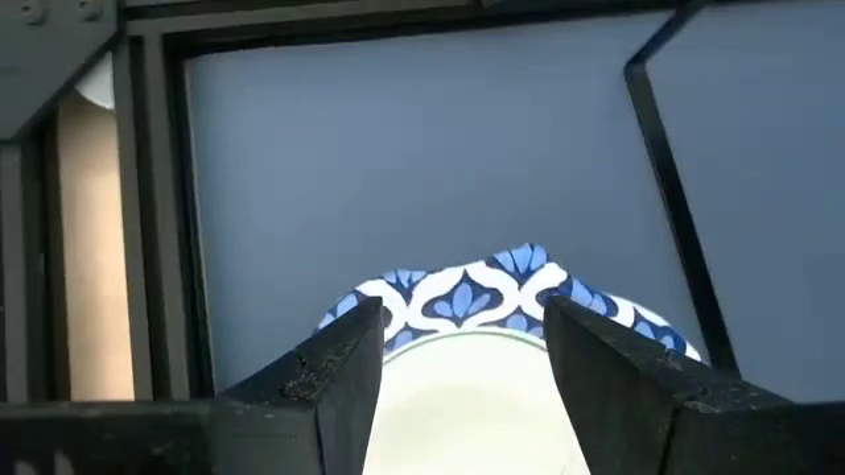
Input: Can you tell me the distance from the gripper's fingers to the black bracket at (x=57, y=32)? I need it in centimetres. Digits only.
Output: 23.6
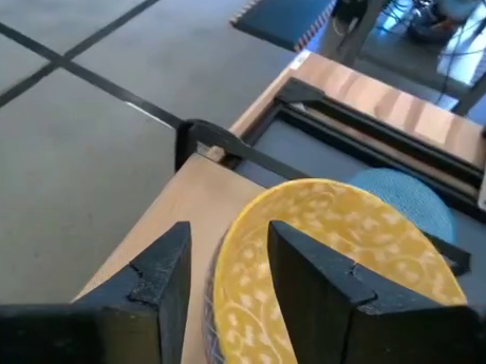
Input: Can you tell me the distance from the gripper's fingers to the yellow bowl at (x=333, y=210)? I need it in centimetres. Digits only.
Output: 9.7
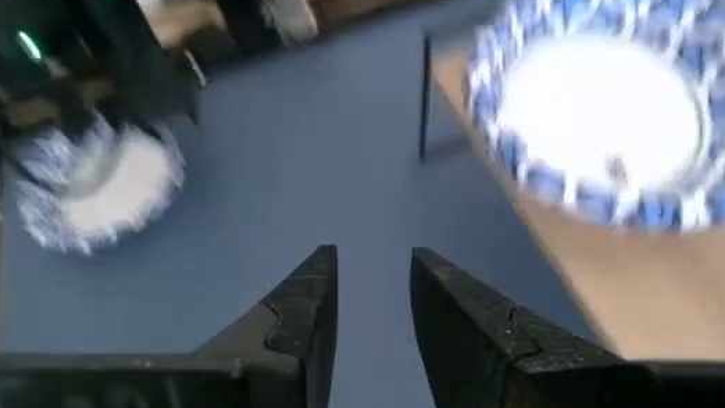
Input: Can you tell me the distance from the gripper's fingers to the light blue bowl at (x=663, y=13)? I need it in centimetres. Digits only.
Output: 32.7
